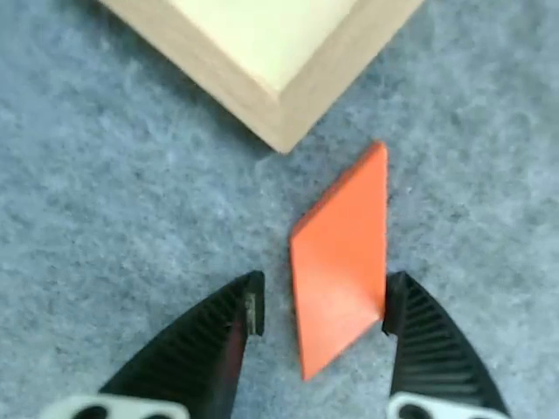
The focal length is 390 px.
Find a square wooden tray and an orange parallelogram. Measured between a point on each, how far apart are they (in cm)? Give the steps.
Square wooden tray: at (276, 60), depth ≈ 9.2 cm
Orange parallelogram: at (338, 240), depth ≈ 10.7 cm
Gap across the image ≈ 4.6 cm
Depth gap = 10.7 − 9.2 = 1.5 cm
Total distance = √(gap across the image² + depth gap²) = √(4.6² + 1.5²) = 4.8 cm
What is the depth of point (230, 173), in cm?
10.7
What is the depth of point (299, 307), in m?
0.114
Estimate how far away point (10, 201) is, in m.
0.110
